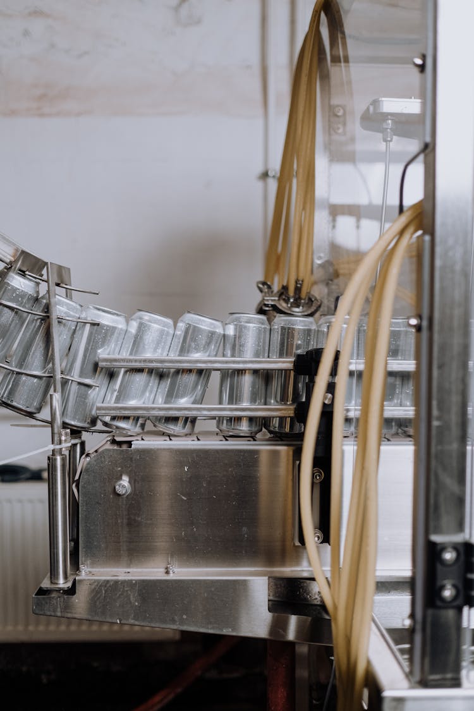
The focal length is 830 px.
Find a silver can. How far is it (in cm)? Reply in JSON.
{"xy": [89, 364], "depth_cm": 117.6}
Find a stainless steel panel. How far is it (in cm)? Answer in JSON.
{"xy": [189, 604], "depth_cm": 110.4}
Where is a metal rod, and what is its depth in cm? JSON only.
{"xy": [229, 364], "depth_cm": 114.6}
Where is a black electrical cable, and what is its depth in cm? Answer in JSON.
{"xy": [404, 175], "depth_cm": 90.1}
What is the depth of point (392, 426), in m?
1.136
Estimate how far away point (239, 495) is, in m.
1.132
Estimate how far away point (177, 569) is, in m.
1.128
